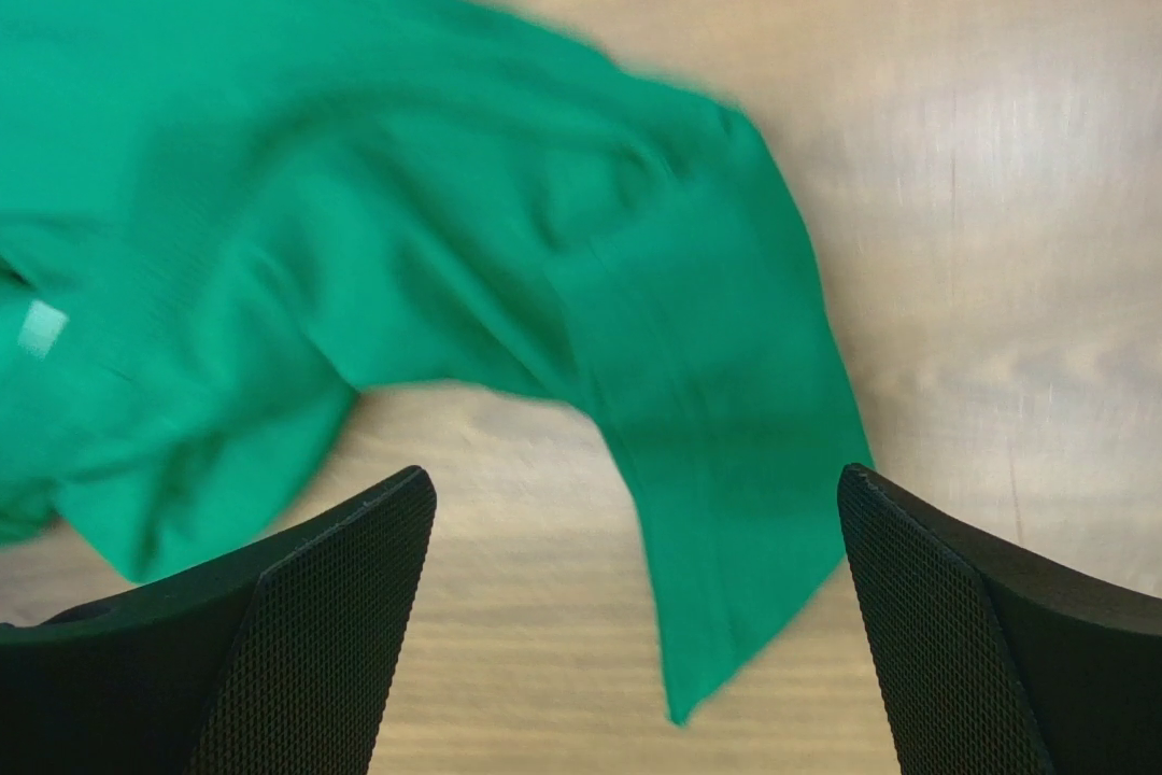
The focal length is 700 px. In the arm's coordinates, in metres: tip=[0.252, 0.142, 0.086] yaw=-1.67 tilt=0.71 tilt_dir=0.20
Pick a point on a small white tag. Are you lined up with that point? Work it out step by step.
Small white tag: at (46, 319)
Spot straight below the gripper: (698, 416)
Error right in the picture ≈ -0.246 m
Error up in the picture ≈ 0.027 m
Picture right, in the arm's axes = (cos(yaw), sin(yaw)) = (cos(-1.67), sin(-1.67)) = (-0.099, -0.995)
Picture up, in the arm's axes = (-sin(yaw), cos(yaw)) = (0.995, -0.099)
Move = error right × picture right + error up × picture up = -0.246 × (-0.099, -0.995) + 0.027 × (0.995, -0.099) = (0.051, 0.242) m
New position = tip + move = (0.252, 0.142) + (0.051, 0.242) = (0.303, 0.384) m
Length of the move = √(0.051² + 0.242²) = 0.247 m
Lined up (within 0.02 m)? 0.247 ≥ 0.02, so no
